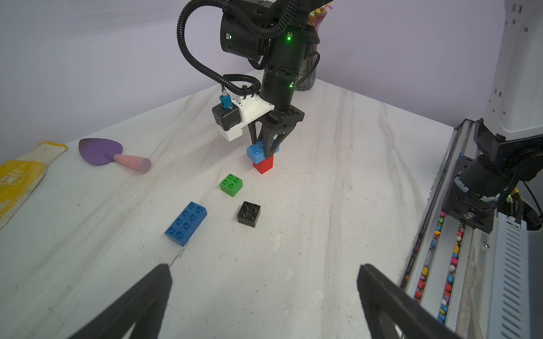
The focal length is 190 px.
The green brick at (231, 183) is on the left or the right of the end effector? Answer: left
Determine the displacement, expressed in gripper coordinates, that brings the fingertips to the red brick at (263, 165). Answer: left: 11 mm / down: 95 mm / forward: 305 mm
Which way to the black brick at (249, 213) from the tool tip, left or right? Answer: left
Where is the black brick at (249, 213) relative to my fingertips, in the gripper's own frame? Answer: left: 32 mm / down: 132 mm / forward: 202 mm
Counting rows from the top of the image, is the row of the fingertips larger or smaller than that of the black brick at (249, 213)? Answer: larger
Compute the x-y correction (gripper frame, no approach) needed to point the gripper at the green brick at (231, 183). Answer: left: 72 mm / down: 109 mm
